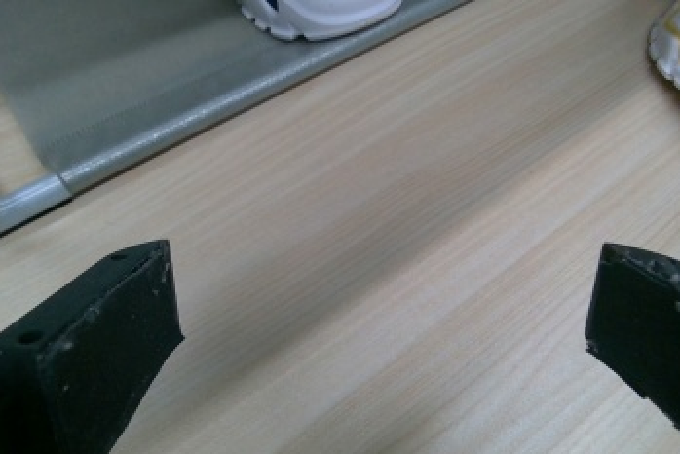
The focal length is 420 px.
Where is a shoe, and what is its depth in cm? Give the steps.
Pixel: (318, 20)
Opposite edges: (252, 20), (380, 20)
Size in the image = 380 - 252 = 128 px
Physical size: about 6.9 cm
Depth = focal length * physical size / size in the image = 420 * 6.9 / 128 = 22.6 cm
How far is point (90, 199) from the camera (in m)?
0.175
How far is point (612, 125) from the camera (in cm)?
21.3
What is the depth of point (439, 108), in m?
0.212
